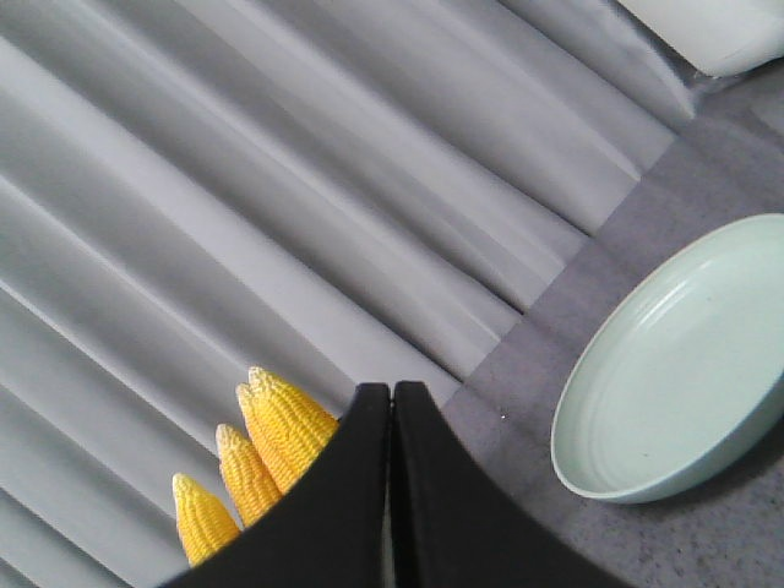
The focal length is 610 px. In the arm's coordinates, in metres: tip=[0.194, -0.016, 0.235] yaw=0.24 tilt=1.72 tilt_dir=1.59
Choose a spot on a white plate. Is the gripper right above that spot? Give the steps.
White plate: at (674, 388)
Spot straight below the gripper: below the picture
Gap right in the picture ≈ 0.051 m
Gap up in the picture ≈ 0.236 m
Picture right, in the arm's axes = (cos(yaw), sin(yaw)) = (cos(0.24), sin(0.24)) = (0.971, 0.238)
Picture up, in the arm's axes = (-sin(yaw), cos(yaw)) = (-0.238, 0.971)
Move = gap right · picture right + gap up · picture up = 0.051 · (0.971, 0.238) + 0.236 · (-0.238, 0.971) = (-0.007, 0.241) m
Goal = tip + move = (0.194, -0.016) + (-0.007, 0.241) = (0.187, 0.225) m
Length of the move = √((-0.007)² + 0.241²) = 0.241 m
Lined up (within 0.02 m)? 0.241 ≥ 0.02, so no
